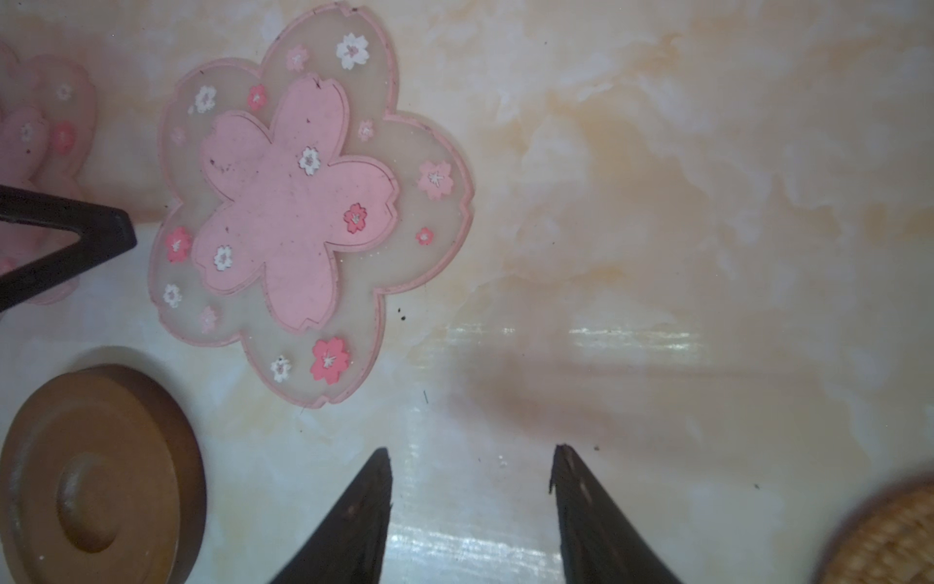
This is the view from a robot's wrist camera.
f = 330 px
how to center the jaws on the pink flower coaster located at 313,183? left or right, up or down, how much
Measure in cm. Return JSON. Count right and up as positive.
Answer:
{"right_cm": -6.6, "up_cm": 5.9}
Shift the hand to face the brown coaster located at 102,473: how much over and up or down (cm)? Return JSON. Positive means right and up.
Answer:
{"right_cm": -16.2, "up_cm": -5.0}
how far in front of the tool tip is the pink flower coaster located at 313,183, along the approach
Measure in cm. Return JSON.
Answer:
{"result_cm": 8.1}
